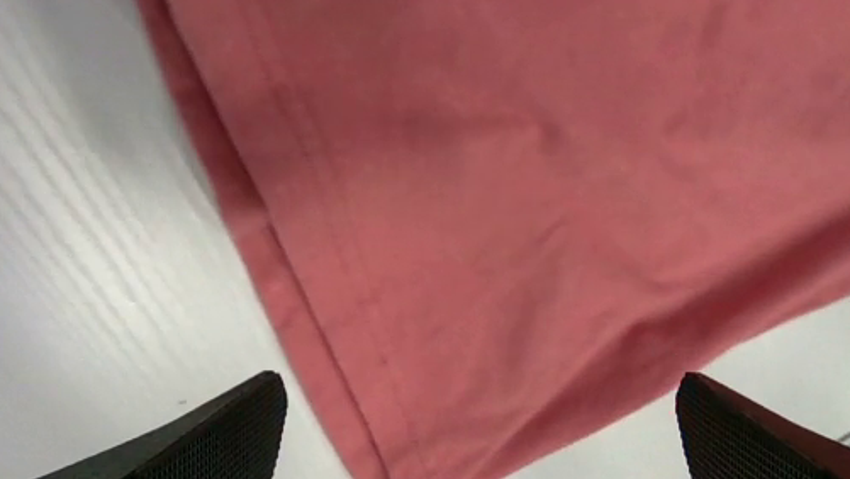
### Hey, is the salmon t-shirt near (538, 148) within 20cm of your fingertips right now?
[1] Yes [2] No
[1] Yes

